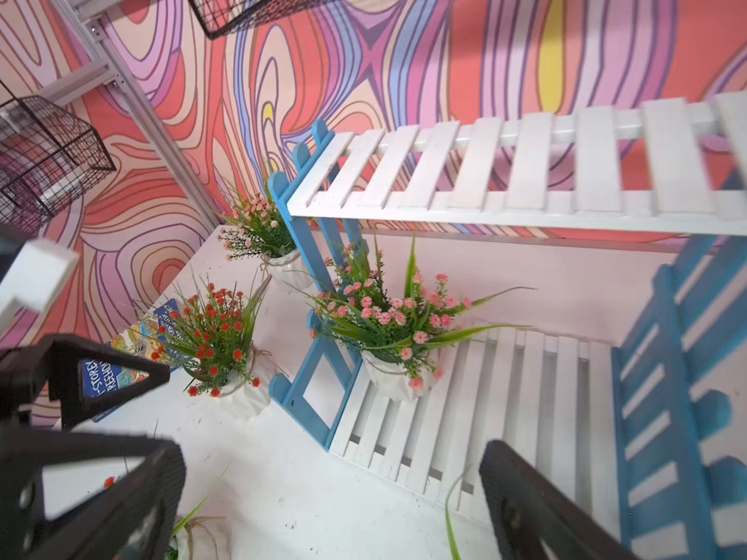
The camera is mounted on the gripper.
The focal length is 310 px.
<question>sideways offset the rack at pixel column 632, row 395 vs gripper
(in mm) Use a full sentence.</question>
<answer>With respect to the gripper tips, the lateral displacement of the rack at pixel column 632, row 395 is 285 millimeters to the right.</answer>
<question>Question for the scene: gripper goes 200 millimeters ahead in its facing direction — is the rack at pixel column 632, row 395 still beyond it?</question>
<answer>no</answer>
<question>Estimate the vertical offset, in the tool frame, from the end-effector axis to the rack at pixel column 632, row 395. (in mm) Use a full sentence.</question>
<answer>In the gripper's frame, the vertical correction needed to align with the rack at pixel column 632, row 395 is 140 millimeters down.</answer>
